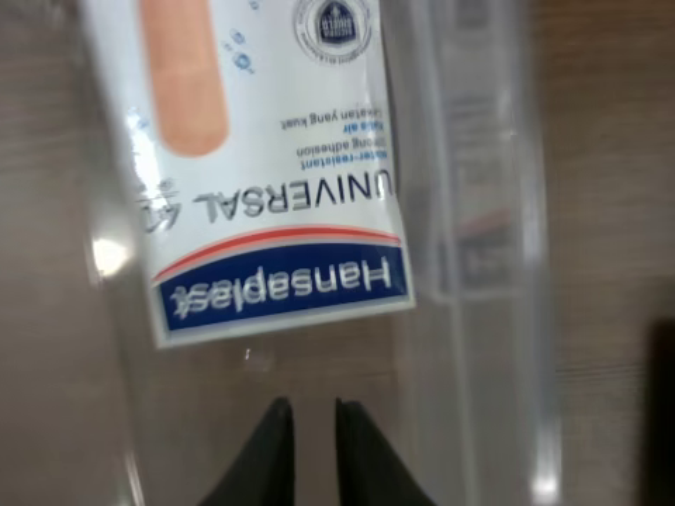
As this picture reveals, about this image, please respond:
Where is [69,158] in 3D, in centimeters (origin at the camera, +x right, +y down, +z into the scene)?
(-9.5, -3.4, 15.9)

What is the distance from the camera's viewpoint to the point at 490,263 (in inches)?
6.76

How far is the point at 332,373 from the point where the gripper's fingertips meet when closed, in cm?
7.9

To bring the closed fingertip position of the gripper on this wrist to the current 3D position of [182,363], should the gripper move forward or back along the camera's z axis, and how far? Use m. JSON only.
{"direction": "forward", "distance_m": 0.075}

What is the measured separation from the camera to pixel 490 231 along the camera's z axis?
170mm

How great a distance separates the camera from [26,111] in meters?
0.16

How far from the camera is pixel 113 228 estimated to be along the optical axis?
162mm

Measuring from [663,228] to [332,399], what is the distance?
14.1 centimetres

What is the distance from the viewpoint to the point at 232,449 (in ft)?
0.57

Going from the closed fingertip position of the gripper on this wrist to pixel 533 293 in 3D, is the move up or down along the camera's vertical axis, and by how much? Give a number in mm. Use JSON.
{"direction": "up", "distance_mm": 19}

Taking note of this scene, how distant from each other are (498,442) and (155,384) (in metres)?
0.14

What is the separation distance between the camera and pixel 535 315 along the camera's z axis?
175mm

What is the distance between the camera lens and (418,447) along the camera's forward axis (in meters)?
0.18

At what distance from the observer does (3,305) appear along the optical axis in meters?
0.16

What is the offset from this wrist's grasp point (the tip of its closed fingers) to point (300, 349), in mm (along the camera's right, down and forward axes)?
(-11, 2, 76)

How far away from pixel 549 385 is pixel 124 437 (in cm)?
16.5

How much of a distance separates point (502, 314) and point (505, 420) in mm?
43

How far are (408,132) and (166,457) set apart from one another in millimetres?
153

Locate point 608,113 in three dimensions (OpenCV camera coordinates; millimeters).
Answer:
(99, -51, 168)

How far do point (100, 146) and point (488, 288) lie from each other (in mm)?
150

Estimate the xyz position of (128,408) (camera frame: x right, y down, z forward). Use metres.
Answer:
(-0.079, 0.059, 0.170)

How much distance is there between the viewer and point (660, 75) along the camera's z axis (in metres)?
0.17
